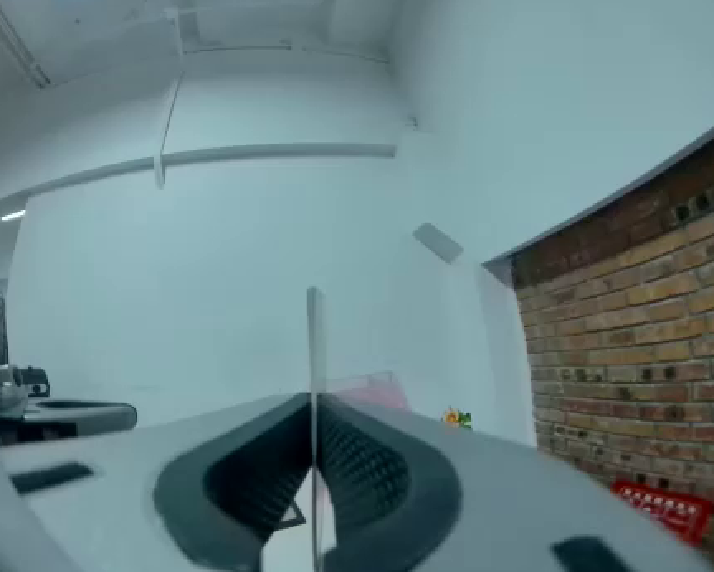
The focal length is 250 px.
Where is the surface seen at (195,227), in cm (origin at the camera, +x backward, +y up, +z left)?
(-91.6, 24.9, 68.3)

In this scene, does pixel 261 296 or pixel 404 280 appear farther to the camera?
pixel 404 280

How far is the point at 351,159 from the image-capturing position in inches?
45.85

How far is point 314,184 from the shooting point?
1086 millimetres

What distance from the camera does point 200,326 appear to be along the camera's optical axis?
84.4 centimetres

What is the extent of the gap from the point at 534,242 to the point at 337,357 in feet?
2.732

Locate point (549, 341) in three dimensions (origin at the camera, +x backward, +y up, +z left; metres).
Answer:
(-0.838, -0.213, -0.736)

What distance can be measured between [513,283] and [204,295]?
4.183 feet

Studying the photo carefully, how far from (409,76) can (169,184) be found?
1.406 m

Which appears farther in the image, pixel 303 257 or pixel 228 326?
pixel 303 257

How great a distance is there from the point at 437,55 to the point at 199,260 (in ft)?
4.735

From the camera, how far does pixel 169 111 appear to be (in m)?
0.923

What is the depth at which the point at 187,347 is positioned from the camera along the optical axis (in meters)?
0.814

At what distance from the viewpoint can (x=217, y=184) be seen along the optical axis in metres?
0.978

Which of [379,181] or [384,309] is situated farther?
[379,181]

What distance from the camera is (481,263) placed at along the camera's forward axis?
997 millimetres

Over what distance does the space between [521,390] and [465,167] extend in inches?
37.57

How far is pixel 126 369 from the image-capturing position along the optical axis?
0.725 meters

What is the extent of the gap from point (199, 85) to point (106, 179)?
74.0 centimetres

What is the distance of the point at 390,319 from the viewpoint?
1028 mm

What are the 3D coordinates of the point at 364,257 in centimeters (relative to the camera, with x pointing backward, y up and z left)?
(-106.1, 12.3, -3.2)
